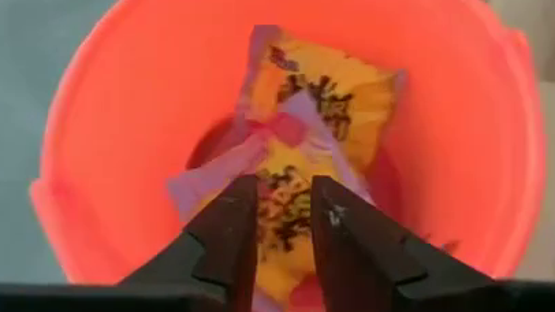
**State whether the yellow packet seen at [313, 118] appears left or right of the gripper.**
Should be right.

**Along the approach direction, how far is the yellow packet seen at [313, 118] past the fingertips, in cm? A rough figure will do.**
9cm or so.

